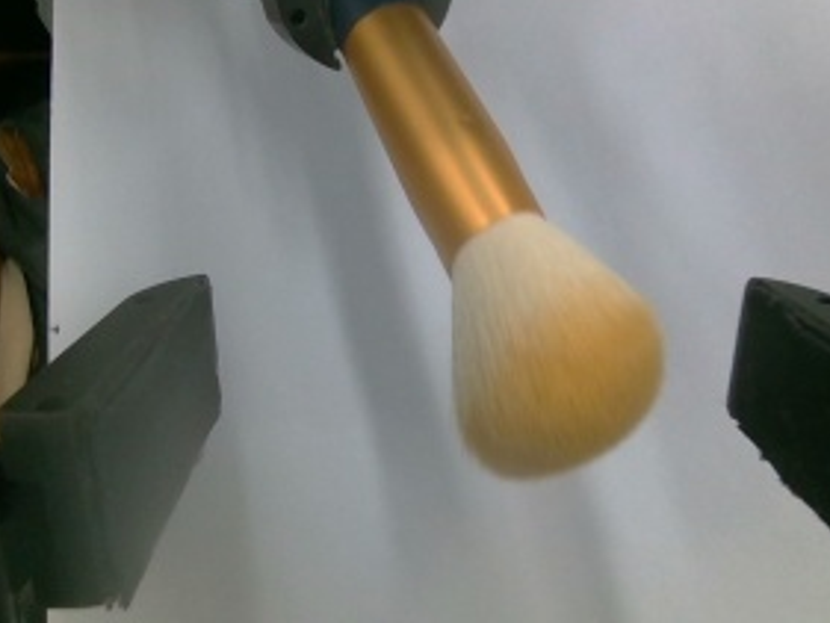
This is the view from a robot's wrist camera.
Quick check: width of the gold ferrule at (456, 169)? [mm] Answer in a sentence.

The width across the gold ferrule at (456, 169) works out to 17 mm.

